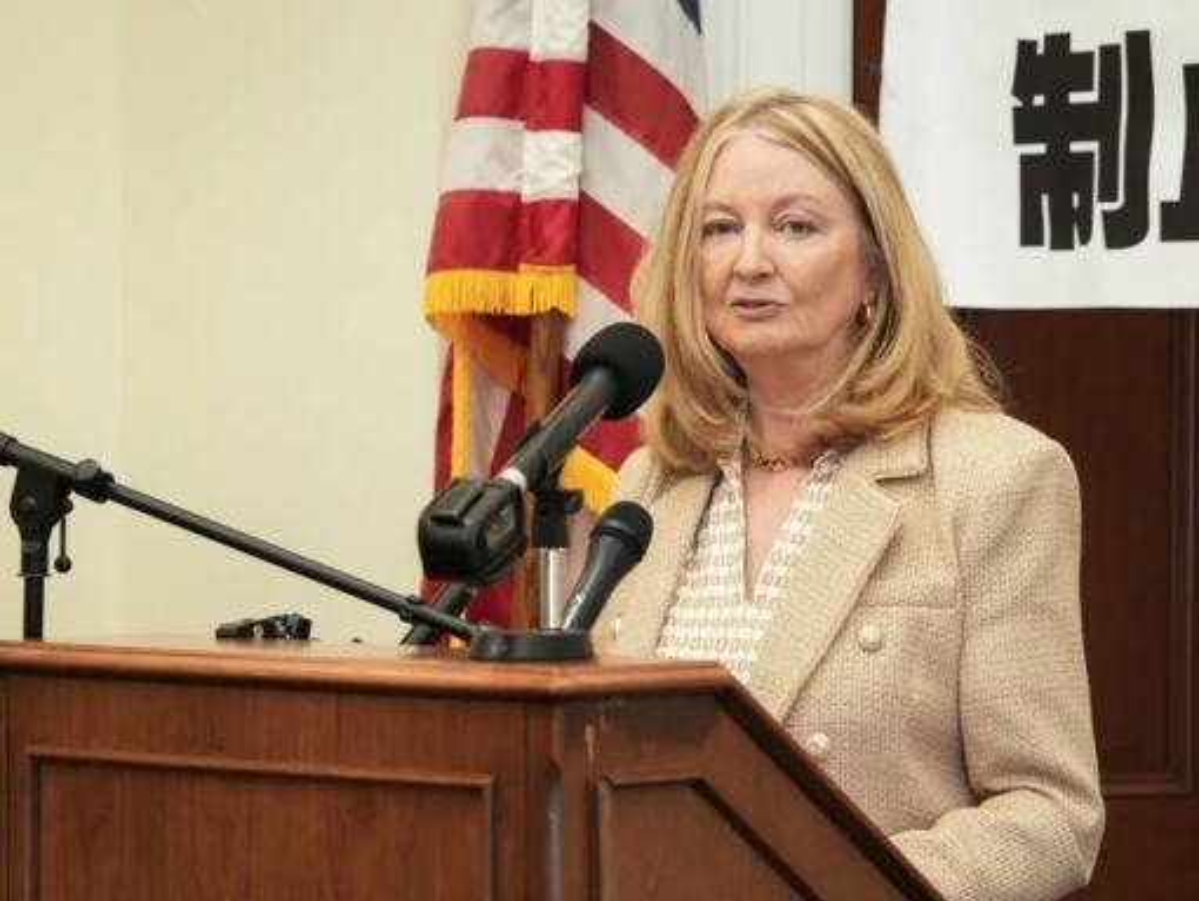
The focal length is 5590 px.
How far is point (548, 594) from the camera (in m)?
3.525
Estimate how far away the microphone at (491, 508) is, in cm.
349.7
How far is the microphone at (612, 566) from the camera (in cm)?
370.0
